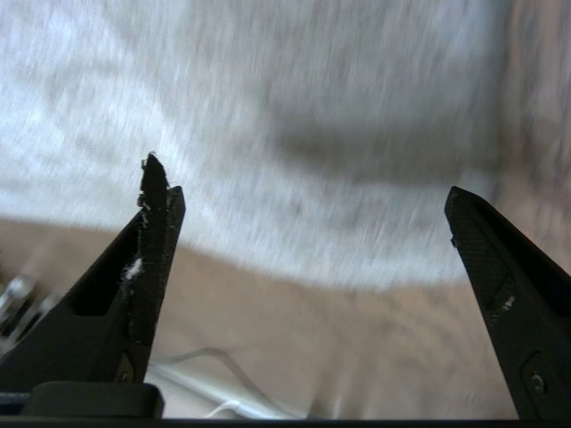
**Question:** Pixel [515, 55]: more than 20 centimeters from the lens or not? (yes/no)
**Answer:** no

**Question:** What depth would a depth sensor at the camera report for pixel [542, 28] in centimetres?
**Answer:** 14.4

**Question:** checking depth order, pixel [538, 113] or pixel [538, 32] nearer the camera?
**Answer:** pixel [538, 32]

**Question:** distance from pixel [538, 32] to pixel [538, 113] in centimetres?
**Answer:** 3.9

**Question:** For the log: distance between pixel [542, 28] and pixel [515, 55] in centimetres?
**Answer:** 1.2

